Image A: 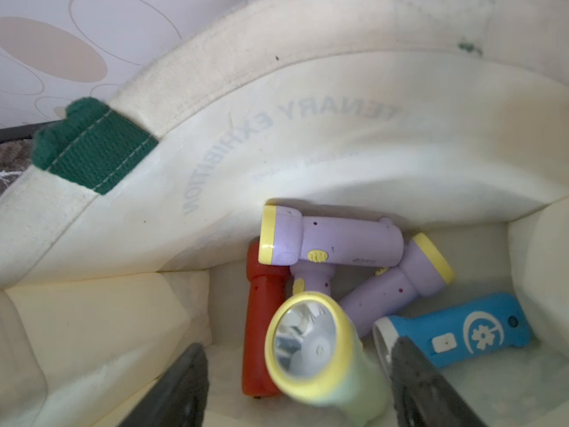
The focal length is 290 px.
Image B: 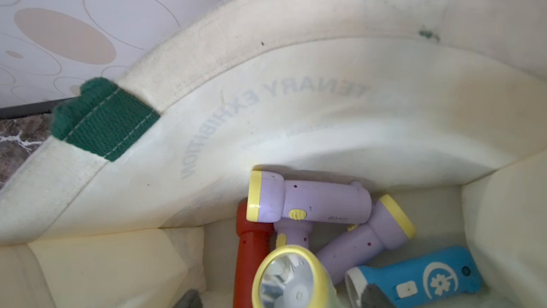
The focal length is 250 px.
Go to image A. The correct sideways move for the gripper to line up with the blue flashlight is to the right.
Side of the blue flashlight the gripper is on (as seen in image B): left
